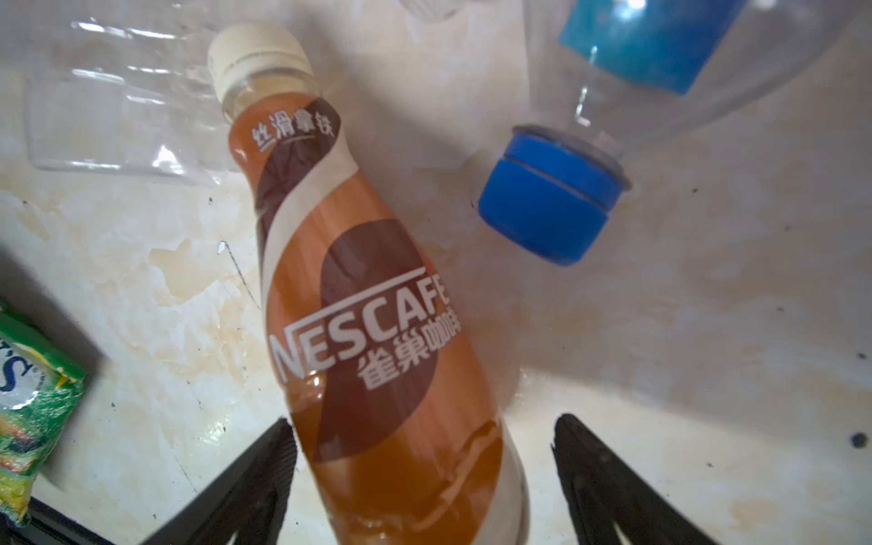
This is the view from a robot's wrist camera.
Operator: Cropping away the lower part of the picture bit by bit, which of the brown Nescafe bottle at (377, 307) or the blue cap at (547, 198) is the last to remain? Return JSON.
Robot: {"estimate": "the blue cap"}
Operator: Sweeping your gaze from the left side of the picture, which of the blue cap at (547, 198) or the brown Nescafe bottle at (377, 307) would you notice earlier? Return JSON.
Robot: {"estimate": "the brown Nescafe bottle"}
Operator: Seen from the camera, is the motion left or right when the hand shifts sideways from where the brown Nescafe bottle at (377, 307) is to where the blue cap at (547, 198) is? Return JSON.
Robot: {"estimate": "right"}
